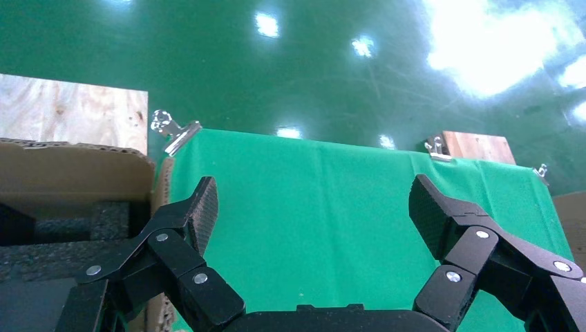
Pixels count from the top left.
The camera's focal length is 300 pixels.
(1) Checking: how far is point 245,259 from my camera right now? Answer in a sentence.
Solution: From where the picture was taken, point 245,259 is about 493 millimetres away.
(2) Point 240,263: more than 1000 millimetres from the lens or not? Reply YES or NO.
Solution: NO
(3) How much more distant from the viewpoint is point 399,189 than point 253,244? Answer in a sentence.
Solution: Depth-wise, point 399,189 exceeds point 253,244 by 191 millimetres.
